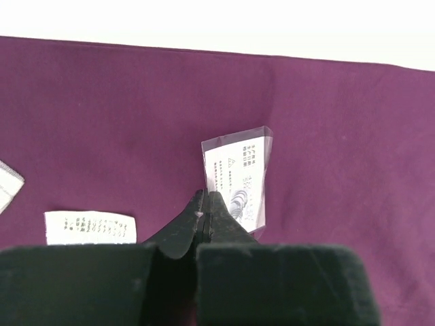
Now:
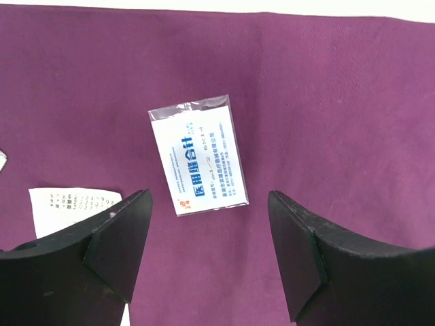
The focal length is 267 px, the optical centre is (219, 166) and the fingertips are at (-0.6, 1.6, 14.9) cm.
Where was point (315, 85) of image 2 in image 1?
[322, 122]
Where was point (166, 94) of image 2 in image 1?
[184, 126]
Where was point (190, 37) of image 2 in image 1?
[209, 75]
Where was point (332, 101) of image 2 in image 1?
[337, 137]
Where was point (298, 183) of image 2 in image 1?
[303, 210]
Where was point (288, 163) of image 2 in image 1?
[295, 192]
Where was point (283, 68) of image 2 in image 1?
[294, 107]
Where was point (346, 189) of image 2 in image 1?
[347, 218]
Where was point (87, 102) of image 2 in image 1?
[107, 131]
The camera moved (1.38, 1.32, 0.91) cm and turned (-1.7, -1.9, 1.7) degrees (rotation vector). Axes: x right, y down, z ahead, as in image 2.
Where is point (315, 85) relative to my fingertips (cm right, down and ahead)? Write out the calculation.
Same point in image 1: (322, 122)
Lens distortion: small
Without the rotation = (322, 122) rotated by (1.7, 1.9, -1.7) degrees = (331, 110)
Disparity in y = 110 - 85 = 25 px
Pixels from centre = 110 - 166 = -56 px
Depth = (focal length · move down - pixels from centre · move ahead) / disparity = (267 · 1.32 - (-56) · 0.91) / 25 = (352.44 - (-50.96)) / 25 = 403.4 / 25 = 16.1 cm
Right of the camera ≈ 5.9 cm
Down from the camera ≈ -5.0 cm
Offset = (right, down, depth) - fingertips = (5.9, -5.0, 16.1) - (-0.6, 1.6, 14.9) = (6.5, -6.6, 1.2) cm
Would the fingertips close on that exact spot? no
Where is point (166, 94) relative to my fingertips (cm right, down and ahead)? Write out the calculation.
Same point in image 1: (184, 126)
Lens distortion: small
Without the rotation = (184, 126) rotated by (1.7, 1.9, -1.7) degrees = (192, 119)
Disparity in x = 192 - 166 = 26 px
Pixels from centre = 192 - 219 = -27 px
Depth = (focal length · move right - pixels from centre · move ahead) / disparity = (267 · 1.38 - (-27) · 0.91) / 26 = (368.46 - (-24.57)) / 26 = 393.03 / 26 = 15.1 cm
Right of the camera = (x - centre x) · depth / focal length = (166 - 219) · 15.1 / 267 = -3.0 cm
Down from the camera = (y - centre y) · depth / focal length = (94 - 166) · 15.1 / 267 = -4.1 cm
Offset = (right, down, depth) - fingertips = (-3.0, -4.1, 15.1) - (-0.6, 1.6, 14.9) = (-2.4, -5.7, 0.2) cm
Would the fingertips close on that exact spot? no
